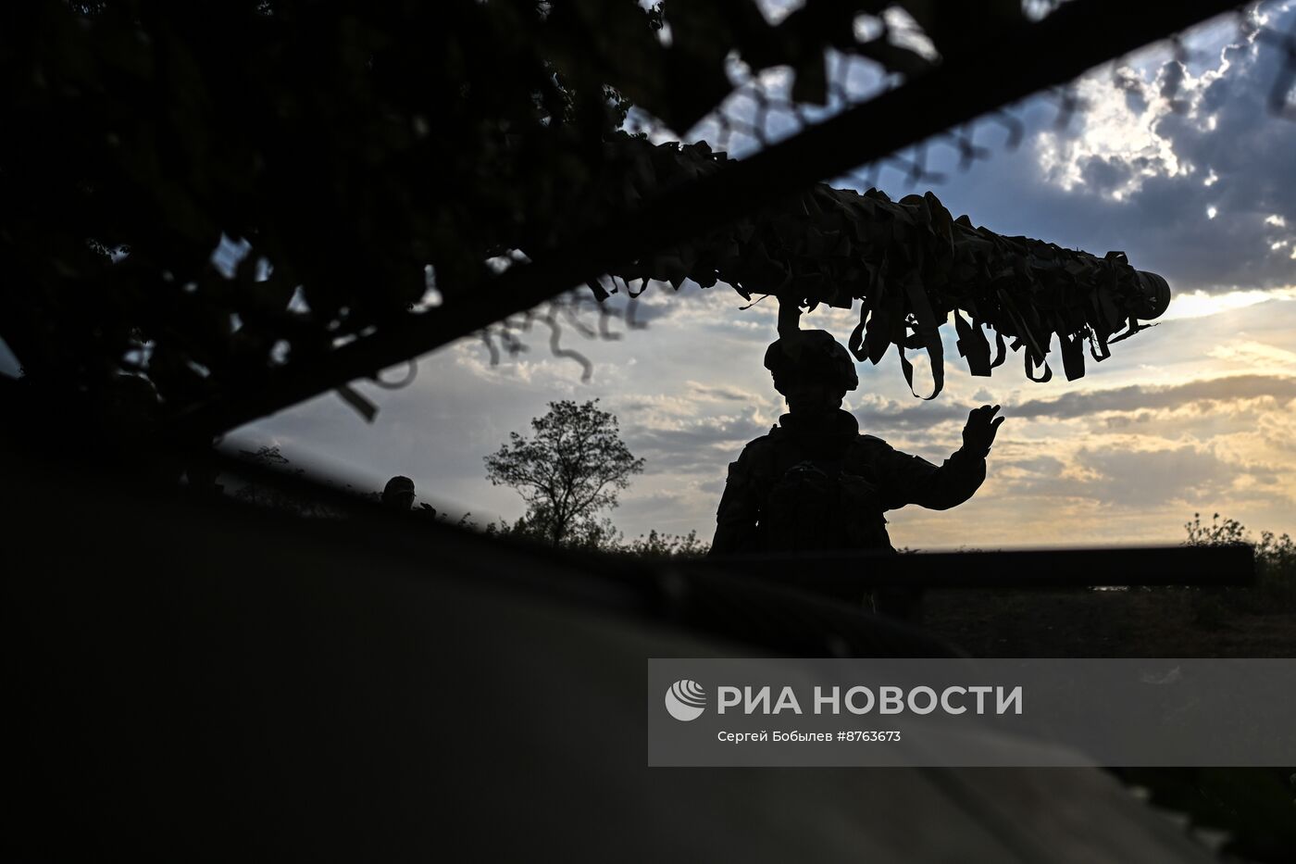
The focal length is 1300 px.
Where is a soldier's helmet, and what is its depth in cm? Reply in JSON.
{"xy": [810, 359], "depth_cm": 404.9}
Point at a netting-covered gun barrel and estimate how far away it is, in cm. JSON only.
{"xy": [911, 275], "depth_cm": 395.4}
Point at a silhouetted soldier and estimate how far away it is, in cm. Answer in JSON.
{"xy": [833, 468], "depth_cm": 398.2}
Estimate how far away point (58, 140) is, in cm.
163.4
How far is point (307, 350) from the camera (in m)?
1.60
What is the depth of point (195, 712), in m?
1.37
